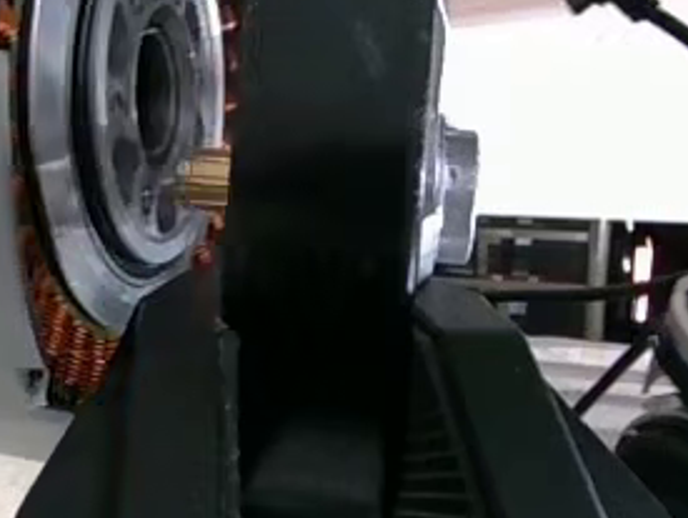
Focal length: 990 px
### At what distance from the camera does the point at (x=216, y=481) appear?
About 64 millimeters.

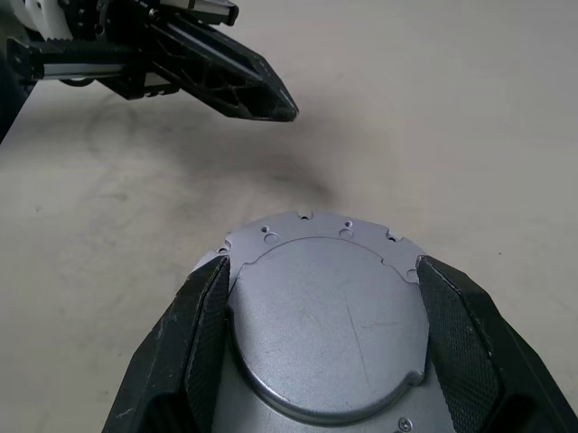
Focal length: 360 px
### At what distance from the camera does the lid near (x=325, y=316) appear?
About 93 millimeters.

